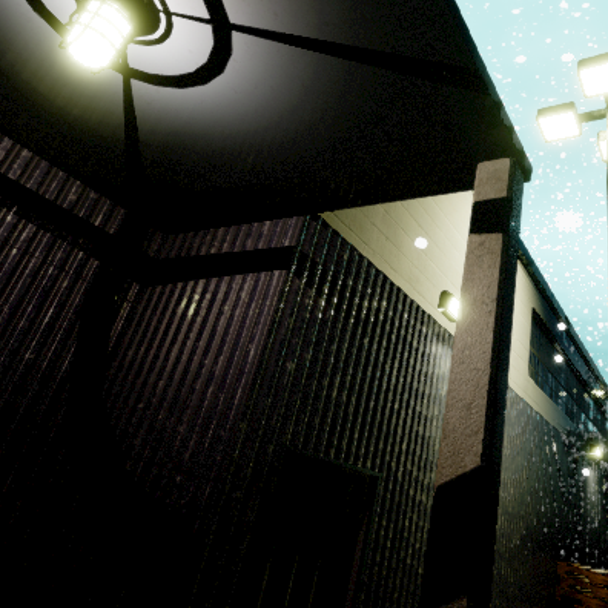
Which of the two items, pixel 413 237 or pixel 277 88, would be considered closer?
pixel 277 88

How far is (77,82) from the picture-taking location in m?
3.45

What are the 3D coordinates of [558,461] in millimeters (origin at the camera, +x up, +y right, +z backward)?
(-3501, 5740, -10866)

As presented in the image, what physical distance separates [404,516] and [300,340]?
266cm

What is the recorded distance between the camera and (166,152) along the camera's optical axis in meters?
4.00

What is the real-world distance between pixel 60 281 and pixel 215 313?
151 cm

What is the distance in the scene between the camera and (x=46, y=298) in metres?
4.79

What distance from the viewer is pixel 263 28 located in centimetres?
252

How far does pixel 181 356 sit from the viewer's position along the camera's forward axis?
458 cm

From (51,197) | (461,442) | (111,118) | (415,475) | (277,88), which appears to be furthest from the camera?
(415,475)

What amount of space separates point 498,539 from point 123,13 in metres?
8.38

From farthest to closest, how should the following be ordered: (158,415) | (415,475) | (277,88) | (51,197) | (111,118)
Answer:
(415,475), (51,197), (158,415), (111,118), (277,88)

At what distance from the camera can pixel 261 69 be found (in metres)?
2.81

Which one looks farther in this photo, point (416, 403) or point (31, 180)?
point (416, 403)

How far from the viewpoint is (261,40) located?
2602 mm

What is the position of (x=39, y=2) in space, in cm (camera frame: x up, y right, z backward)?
(173, -149, -283)

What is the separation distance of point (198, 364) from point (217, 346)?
22 cm

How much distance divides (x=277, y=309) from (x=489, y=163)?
2032 mm

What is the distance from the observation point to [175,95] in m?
3.28

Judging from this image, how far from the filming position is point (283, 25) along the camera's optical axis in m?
2.46

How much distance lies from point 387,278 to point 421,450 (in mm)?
2131

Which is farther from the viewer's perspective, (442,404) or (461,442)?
(442,404)

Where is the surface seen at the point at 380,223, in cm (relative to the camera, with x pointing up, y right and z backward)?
(91, 86, -533)
